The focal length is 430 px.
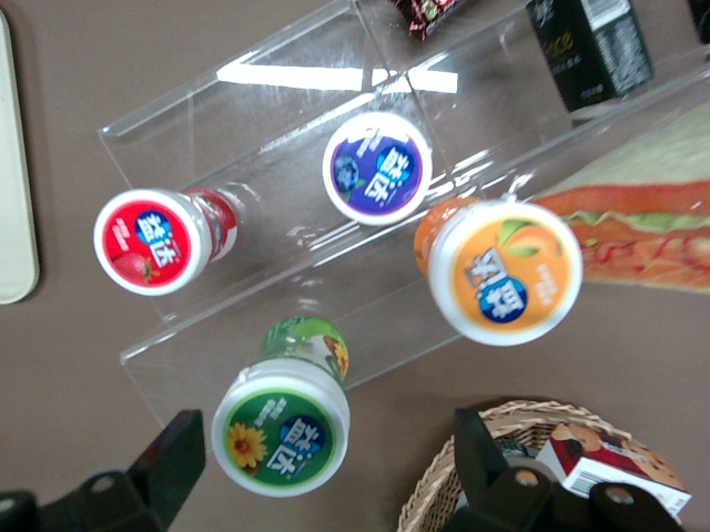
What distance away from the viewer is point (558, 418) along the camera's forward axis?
356mm

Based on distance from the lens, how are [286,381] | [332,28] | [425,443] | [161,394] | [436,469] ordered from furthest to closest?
[425,443]
[436,469]
[332,28]
[161,394]
[286,381]

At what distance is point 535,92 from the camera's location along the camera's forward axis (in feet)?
1.186

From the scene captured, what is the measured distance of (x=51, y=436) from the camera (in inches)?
16.70

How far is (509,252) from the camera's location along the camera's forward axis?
0.508 ft

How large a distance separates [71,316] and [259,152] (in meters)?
0.239

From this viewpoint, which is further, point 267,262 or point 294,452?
point 267,262

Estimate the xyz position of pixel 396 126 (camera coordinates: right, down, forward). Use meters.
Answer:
(0.018, -0.068, 0.207)

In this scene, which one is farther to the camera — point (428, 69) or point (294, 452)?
point (428, 69)

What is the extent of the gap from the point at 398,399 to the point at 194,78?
345 millimetres

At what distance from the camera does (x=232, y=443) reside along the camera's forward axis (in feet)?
0.555

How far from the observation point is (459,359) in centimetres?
40.8

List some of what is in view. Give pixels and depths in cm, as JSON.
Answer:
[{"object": "green gum", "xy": [282, 426], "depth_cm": 16.8}, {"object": "orange bottle", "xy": [506, 269], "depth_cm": 15.6}]

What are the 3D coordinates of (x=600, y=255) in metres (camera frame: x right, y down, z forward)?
(0.112, -0.005, 0.198)

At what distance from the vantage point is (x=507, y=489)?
0.303ft

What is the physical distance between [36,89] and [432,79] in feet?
1.114

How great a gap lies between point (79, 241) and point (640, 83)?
1.463ft

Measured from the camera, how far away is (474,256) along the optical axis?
0.511 feet
